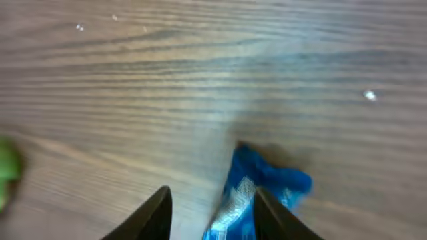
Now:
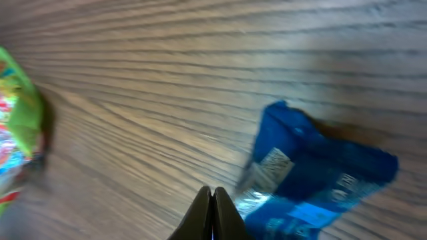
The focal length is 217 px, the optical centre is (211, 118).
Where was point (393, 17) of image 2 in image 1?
[302, 96]
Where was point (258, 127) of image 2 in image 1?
[230, 164]
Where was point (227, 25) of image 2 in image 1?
[204, 93]
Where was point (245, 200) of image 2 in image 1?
[228, 216]
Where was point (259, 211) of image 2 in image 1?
[238, 220]
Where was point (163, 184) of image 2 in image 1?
hidden
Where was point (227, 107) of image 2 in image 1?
[206, 149]
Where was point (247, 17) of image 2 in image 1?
[218, 89]
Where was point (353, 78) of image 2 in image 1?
[285, 129]
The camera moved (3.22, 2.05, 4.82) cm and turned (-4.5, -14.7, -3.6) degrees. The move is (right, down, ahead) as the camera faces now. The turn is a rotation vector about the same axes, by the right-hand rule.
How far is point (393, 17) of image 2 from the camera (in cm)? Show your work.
Same point in image 1: (302, 96)
Lens distortion: small
With the camera's turn undone = (302, 96) rotated by (4.5, 14.7, 3.6) degrees = (381, 82)
Parallax in y = 82 - 17 = 65 px
Pixels from centre = 82 - 118 = -36 px
Depth = (focal length × move down - pixels from centre × move ahead) / parallax = (217 × 2.05 - (-36) × 4.82) / 65 = (444.85 - (-173.52)) / 65 = 618.37 / 65 = 9.5 cm
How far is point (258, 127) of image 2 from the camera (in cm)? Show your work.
Same point in image 1: (230, 164)
Lens distortion: small
With the camera's turn undone = (230, 164) rotated by (4.5, 14.7, 3.6) degrees = (285, 151)
Parallax in x = 285 - 258 = 27 px
Pixels from centre = 285 - 211 = 74 px
Depth = (focal length × move right - pixels from centre × move ahead) / parallax = (217 × 3.22 - 74 × 4.82) / 27 = (698.74 - 356.68) / 27 = 342.06 / 27 = 12.7 cm
